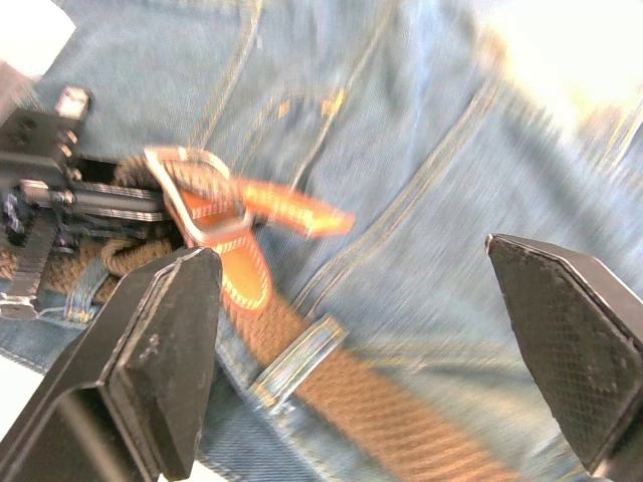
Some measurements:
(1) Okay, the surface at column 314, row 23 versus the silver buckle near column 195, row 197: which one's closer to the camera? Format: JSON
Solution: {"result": "silver buckle near column 195, row 197"}
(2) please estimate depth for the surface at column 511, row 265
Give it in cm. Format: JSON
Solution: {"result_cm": 9.3}
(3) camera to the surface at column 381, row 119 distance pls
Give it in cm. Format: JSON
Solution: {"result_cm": 25.2}
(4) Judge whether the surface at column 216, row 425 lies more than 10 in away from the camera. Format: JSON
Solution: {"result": false}
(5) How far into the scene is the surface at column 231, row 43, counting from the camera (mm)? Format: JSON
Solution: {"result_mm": 288}
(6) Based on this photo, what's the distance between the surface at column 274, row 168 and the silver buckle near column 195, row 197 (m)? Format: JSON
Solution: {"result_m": 0.078}
